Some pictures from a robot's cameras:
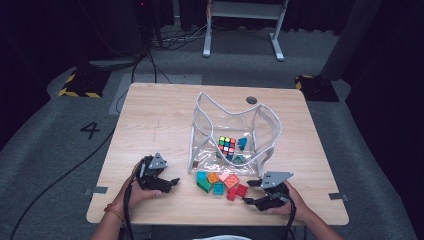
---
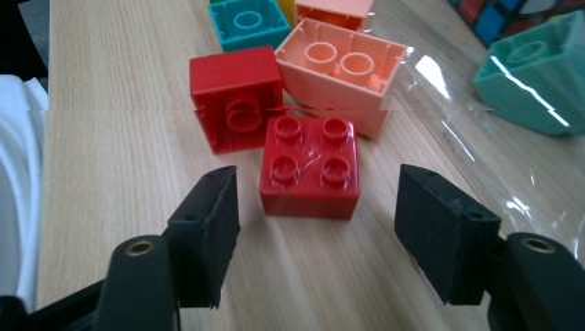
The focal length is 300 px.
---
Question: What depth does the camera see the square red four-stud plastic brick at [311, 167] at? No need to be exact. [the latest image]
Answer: 4 inches

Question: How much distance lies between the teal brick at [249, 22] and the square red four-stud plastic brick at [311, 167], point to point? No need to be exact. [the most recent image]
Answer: 3 inches

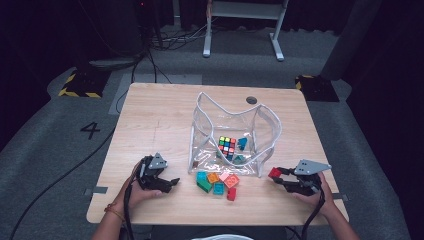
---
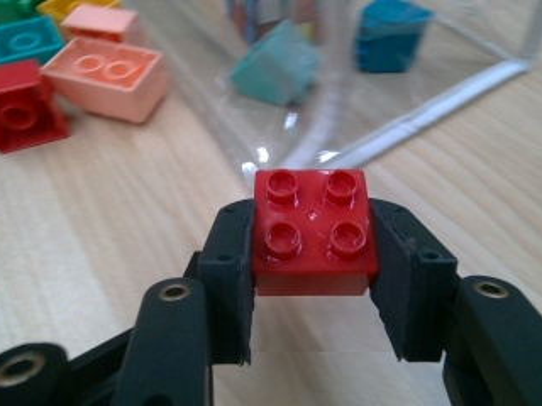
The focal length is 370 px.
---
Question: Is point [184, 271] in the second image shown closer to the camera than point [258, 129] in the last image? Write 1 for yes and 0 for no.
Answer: 1

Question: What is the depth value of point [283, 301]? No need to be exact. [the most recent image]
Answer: 5 inches

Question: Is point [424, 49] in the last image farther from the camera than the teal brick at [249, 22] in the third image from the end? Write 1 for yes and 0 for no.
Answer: 1

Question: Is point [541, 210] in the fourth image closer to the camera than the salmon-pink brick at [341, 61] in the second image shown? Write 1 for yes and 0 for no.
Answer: 0

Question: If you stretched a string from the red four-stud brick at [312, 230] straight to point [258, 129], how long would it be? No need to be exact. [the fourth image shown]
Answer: 4 inches

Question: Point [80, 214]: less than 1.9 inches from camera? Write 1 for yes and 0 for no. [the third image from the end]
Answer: 0

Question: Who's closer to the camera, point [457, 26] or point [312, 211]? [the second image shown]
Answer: point [312, 211]

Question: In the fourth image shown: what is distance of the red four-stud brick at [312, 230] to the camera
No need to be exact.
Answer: 4 inches

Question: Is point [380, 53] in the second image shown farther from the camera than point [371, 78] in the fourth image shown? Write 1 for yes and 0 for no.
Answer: 0

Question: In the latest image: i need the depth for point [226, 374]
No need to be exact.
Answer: 5 inches

